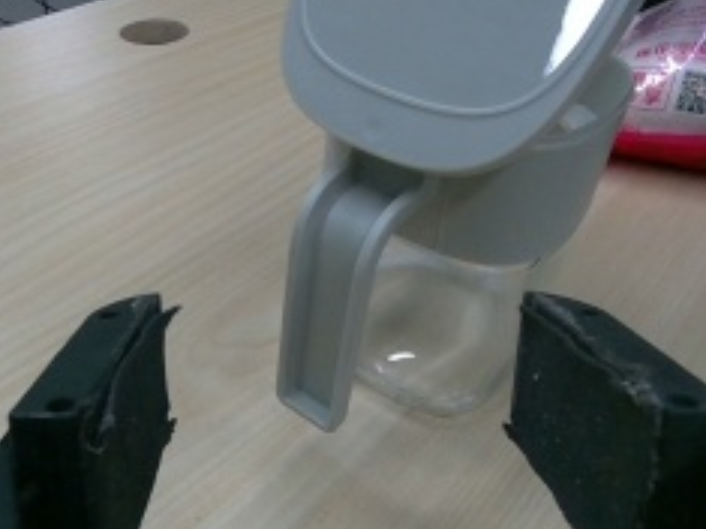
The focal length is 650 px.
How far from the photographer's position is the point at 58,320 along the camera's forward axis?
23.9 cm

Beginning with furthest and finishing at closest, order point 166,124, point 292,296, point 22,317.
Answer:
point 166,124 → point 22,317 → point 292,296

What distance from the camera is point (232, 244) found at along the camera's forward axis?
11.14 inches

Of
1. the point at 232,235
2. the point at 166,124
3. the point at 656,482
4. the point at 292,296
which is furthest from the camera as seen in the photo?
the point at 166,124

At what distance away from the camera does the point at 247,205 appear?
30.7cm

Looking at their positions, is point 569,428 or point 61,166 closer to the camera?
point 569,428

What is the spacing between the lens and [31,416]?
6.7 centimetres

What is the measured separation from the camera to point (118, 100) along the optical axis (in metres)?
0.378

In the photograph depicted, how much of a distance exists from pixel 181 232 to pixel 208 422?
0.342 feet

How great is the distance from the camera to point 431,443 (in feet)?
0.698

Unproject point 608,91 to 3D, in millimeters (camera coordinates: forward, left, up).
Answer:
(185, -69, 47)

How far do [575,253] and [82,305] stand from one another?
0.694 feet

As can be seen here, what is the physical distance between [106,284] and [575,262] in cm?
20.0

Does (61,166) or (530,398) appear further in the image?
(61,166)

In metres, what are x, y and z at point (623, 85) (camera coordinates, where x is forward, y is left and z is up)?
(0.184, -0.072, 0.048)

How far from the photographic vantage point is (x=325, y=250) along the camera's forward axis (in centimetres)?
16.0

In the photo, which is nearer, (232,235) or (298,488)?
(298,488)

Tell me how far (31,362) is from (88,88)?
0.224m

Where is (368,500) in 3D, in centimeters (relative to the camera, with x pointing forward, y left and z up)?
(19.4, -0.4, -7.1)

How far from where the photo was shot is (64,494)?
6.8 centimetres

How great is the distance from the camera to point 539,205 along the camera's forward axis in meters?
0.168

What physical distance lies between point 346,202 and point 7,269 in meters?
0.174

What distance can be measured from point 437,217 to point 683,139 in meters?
0.228
